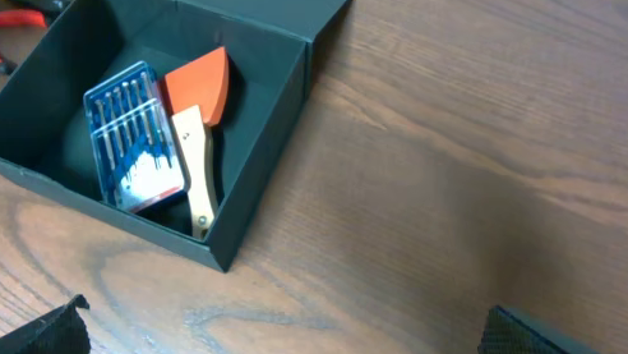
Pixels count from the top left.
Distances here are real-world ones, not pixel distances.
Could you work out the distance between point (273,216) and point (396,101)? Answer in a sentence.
The distance separating point (273,216) and point (396,101) is roughly 16.6 centimeters.
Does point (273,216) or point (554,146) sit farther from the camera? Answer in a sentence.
Of point (273,216) and point (554,146), the more distant from the viewpoint is point (554,146).
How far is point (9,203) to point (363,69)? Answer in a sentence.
A straight line from point (9,203) to point (363,69) would be 34.7 centimeters long.
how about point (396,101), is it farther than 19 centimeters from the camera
Yes
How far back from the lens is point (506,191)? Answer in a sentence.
The z-distance from the camera to point (506,191) is 37.7 centimeters.
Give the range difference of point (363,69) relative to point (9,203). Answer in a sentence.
Along the depth axis, point (363,69) lies beyond point (9,203) by 9.1 centimeters.
